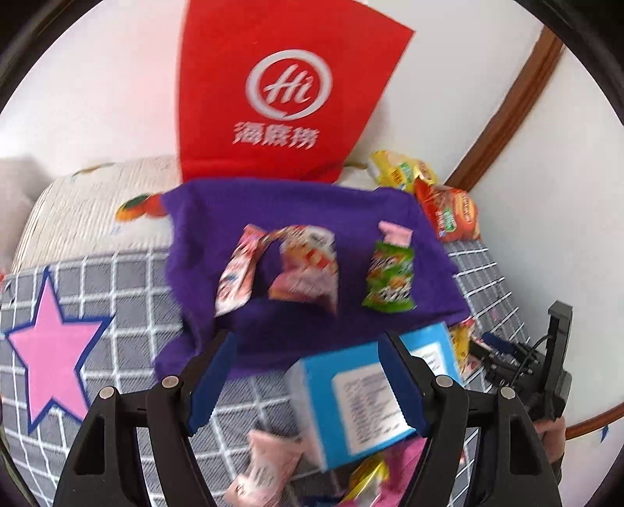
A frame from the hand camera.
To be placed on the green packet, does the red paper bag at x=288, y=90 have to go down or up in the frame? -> Down
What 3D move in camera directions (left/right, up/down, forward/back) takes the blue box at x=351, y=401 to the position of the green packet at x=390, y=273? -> Right: 5.7 cm / up: 8.9 cm / forward: 9.8 cm
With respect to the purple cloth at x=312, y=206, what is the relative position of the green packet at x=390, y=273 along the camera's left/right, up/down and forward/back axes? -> Right: 8.2 cm / down: 8.5 cm / back: 5.5 cm
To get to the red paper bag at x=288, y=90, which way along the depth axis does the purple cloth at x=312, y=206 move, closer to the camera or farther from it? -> Closer
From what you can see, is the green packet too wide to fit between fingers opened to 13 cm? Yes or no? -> No
